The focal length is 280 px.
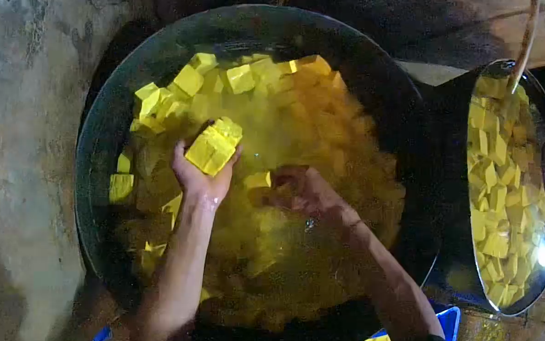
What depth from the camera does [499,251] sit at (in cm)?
40.7

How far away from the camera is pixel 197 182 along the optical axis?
15.72 inches

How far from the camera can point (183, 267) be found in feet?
1.12

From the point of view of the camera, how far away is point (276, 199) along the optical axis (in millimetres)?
438

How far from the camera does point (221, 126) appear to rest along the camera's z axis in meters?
0.43

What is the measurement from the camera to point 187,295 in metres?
0.32

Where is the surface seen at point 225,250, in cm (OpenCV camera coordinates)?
(-8.6, 14.4, 49.9)

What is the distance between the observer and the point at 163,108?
1.558 feet

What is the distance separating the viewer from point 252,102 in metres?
0.55

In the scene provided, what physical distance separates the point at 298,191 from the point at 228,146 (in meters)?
0.12

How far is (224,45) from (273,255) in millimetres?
398

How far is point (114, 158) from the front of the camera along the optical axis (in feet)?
1.44

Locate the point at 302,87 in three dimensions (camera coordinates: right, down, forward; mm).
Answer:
(59, -164, 546)

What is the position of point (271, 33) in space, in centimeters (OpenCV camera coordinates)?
(-0.1, -26.2, 49.9)

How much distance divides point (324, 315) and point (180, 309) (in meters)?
0.28

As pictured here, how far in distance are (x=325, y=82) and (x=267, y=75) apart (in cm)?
11.7
